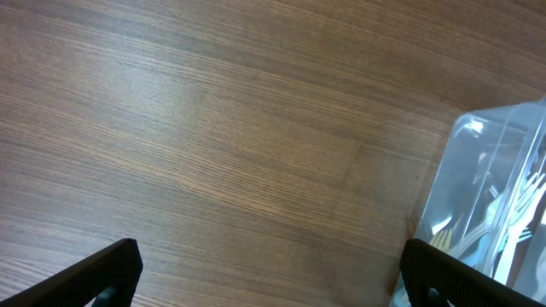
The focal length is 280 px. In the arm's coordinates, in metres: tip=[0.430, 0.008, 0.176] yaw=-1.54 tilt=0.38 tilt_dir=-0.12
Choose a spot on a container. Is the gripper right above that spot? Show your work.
Container: at (493, 157)
Spot straight below the gripper: (261, 172)
Offset right in the image: about 0.252 m
Offset up in the image: about 0.016 m
Image right, in the arm's axes = (cos(yaw), sin(yaw)) = (cos(-1.54), sin(-1.54)) = (0.031, -1.000)
Image up, in the arm's axes = (-sin(yaw), cos(yaw)) = (1.000, 0.031)
Move = offset right * image right + offset up * image up = 0.252 * (0.031, -1.000) + 0.016 * (1.000, 0.031) = (0.024, -0.252) m
Goal = tip + move = (0.430, 0.008) + (0.024, -0.252) = (0.454, -0.244) m
Distance to move = sqrt(0.024^2 + (-0.252)^2) = 0.253 m
Lined up (within 0.02 m)? 0.253 >= 0.02, so no
